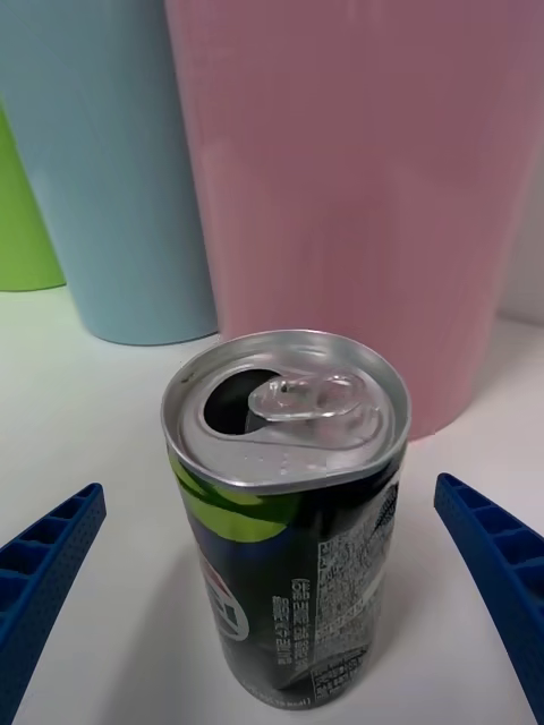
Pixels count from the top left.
The surface at (62, 280) has a depth from the camera of forty centimetres.
The can @ (282, 521) has a depth from the camera of eight centimetres.
The surface at (524, 579) has a depth from the camera of nine centimetres.
